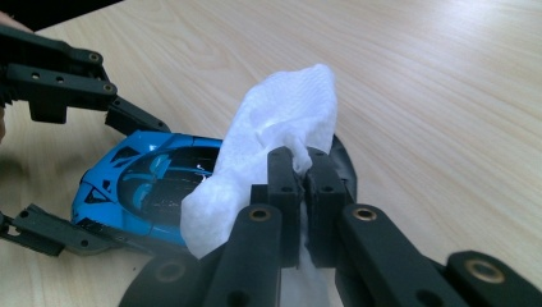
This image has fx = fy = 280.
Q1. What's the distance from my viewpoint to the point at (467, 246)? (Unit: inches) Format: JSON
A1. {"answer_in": 5.1}

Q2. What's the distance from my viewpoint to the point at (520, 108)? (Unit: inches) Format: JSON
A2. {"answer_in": 7.1}

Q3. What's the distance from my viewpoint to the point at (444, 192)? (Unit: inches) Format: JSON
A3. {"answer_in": 5.9}

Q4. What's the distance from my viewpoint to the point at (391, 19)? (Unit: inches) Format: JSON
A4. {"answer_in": 10.5}

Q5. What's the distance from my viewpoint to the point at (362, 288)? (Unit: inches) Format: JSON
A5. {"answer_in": 2.4}

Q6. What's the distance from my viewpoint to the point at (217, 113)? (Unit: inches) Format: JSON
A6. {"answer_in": 8.2}

